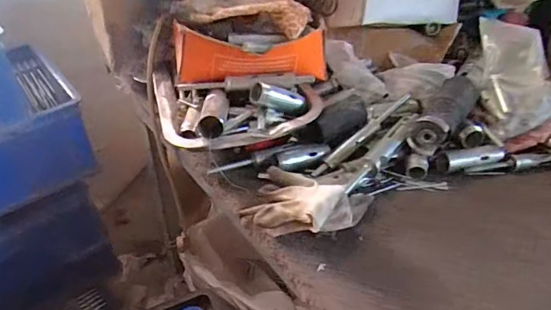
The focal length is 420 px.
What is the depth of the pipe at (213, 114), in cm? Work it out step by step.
Edge pixels: (220, 90), (207, 138)
True size: about 5.7 cm
Size in pixels = sqrt((220 - 207)^2 + (138 - 90)^2) = 50 px
Distance from the camera = focal length * true size / size in pixels = 420 * 5.7 / 50 = 47.9 cm
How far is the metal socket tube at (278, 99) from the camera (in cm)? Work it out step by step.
Edge pixels: (250, 90), (307, 108)
True size: about 6.9 cm
Size in pixels = sqrt((307 - 250)^2 + (108 - 90)^2) = 60 px
Distance from the camera = focal length * true size / size in pixels = 420 * 6.9 / 60 = 48.3 cm
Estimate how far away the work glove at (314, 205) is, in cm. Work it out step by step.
Edge pixels: (259, 174), (372, 203)
True size: about 11.6 cm
Size in pixels = sqrt((372 - 259)^2 + (203 - 174)^2) = 117 px
Distance from the camera = focal length * true size / size in pixels = 420 * 11.6 / 117 = 41.6 cm
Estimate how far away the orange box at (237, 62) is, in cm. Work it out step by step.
Edge pixels: (175, 53), (324, 49)
True size: about 18.0 cm
Size in pixels = sqrt((324 - 175)^2 + (53 - 49)^2) = 149 px
Distance from the camera = focal length * true size / size in pixels = 420 * 18.0 / 149 = 50.7 cm
